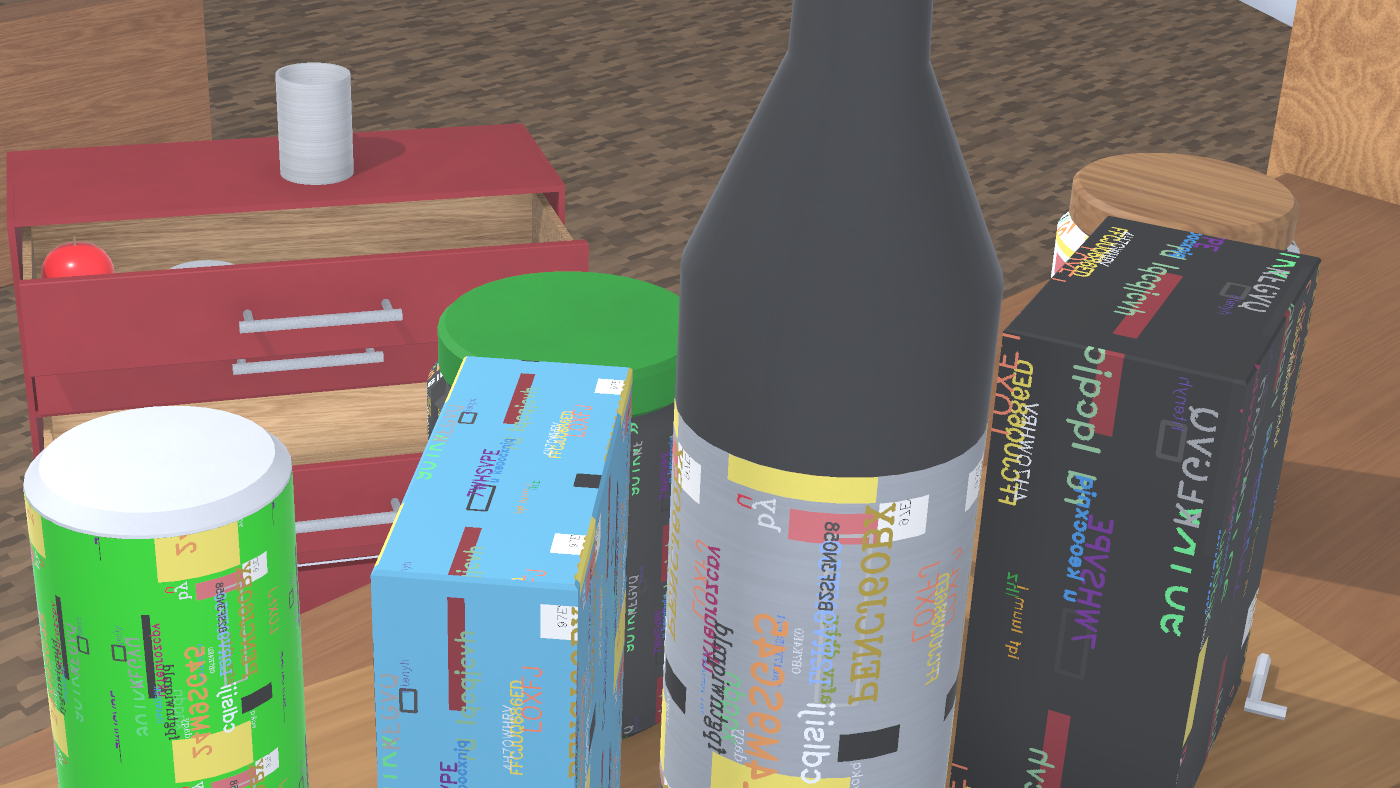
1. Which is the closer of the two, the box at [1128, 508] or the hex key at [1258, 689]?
box
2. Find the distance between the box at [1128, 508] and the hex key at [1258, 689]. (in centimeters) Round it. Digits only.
14
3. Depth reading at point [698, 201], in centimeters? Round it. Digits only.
348
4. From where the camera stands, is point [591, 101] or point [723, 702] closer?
point [723, 702]
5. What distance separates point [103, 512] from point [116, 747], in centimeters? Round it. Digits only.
7
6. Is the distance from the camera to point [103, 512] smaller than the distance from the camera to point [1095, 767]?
Yep
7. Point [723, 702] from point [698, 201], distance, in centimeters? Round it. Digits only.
302
